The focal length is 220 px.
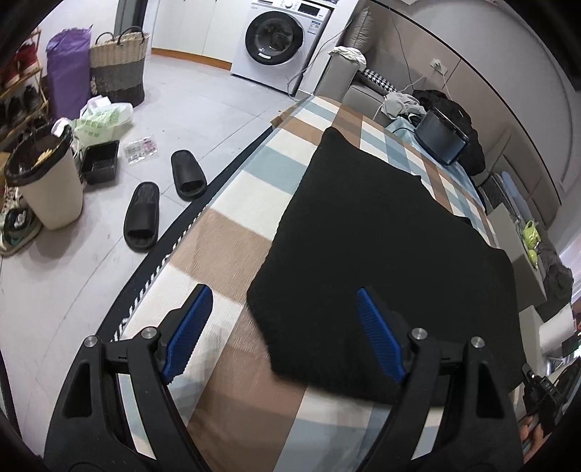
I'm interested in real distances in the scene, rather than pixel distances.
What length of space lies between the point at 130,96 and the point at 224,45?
1.344m

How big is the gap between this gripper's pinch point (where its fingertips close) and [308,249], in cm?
9.7

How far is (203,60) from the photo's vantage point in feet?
6.309

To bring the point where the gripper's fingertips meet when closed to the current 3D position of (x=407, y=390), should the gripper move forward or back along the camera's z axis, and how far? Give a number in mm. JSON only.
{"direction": "back", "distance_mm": 81}

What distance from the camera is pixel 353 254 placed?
238mm

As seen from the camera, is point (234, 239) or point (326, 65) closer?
point (234, 239)

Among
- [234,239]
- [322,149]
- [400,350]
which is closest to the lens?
[400,350]

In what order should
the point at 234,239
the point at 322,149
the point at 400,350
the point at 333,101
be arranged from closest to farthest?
the point at 400,350 < the point at 234,239 < the point at 322,149 < the point at 333,101

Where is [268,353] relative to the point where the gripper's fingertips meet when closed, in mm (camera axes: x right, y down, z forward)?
(-11, 64, 29)

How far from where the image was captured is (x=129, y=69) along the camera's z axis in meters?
0.894

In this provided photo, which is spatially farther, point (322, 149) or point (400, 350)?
point (322, 149)

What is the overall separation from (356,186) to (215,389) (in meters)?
0.309

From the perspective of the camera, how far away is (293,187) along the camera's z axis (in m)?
0.303

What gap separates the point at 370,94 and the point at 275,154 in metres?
1.809

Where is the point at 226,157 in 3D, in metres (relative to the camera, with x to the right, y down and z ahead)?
(-0.294, -0.373, 1.112)

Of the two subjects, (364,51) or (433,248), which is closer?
(433,248)

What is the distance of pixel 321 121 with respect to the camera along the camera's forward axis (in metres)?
0.480

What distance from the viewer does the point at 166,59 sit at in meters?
1.861

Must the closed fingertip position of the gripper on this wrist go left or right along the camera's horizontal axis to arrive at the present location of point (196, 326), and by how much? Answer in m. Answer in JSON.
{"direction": "left", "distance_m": 0.039}

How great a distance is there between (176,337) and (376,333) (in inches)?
3.34

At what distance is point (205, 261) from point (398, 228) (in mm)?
264

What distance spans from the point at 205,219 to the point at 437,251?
349mm

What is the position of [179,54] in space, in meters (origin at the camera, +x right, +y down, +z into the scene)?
(-1.237, -2.108, 1.879)

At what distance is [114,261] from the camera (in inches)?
24.19

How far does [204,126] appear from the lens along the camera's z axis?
123.2cm

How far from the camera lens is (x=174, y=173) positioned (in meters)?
0.928

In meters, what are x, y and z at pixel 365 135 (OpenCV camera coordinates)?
(0.218, -0.244, 0.525)
